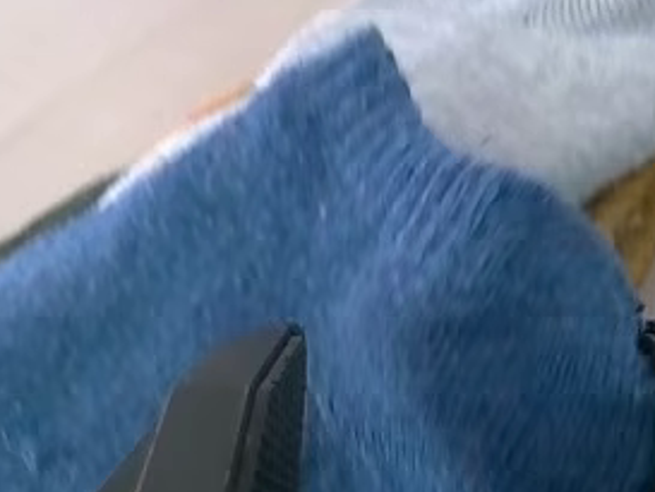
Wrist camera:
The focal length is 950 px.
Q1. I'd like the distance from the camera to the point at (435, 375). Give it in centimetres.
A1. It's about 9.7 cm away.

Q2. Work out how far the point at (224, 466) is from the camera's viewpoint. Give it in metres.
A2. Maybe 0.072 m.

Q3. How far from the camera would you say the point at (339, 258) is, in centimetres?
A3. I'd say 12.4 cm.

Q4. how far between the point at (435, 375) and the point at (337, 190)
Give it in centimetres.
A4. I'd say 4.2 cm.

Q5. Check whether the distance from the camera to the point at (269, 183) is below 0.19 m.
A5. yep

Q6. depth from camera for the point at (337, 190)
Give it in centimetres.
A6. Roughly 13.2 cm.

